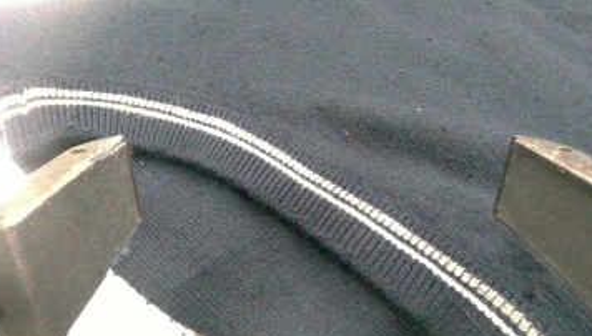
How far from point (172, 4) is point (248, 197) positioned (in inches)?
5.62

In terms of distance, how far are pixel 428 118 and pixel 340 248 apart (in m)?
0.083

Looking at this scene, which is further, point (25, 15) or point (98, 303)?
point (25, 15)

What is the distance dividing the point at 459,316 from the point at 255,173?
3.06 inches

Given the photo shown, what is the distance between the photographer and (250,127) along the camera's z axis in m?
0.143

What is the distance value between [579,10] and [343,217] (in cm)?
24.2

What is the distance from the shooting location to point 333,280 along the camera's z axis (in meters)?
0.115

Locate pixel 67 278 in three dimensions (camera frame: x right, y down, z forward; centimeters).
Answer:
(-4.0, 1.9, 6.2)

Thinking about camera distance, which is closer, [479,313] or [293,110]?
[479,313]

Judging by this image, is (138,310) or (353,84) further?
(353,84)

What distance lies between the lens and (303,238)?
4.85 inches

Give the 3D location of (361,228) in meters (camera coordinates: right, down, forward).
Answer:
(0.021, 0.019, 0.114)

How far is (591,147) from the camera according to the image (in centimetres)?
15.5

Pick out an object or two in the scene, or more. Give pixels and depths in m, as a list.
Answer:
- garment (363, 72): 0.183 m

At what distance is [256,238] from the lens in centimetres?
12.3

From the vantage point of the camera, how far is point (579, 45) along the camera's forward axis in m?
0.209

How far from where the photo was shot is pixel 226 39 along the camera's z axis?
19.4 cm

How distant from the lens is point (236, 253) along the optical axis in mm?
119
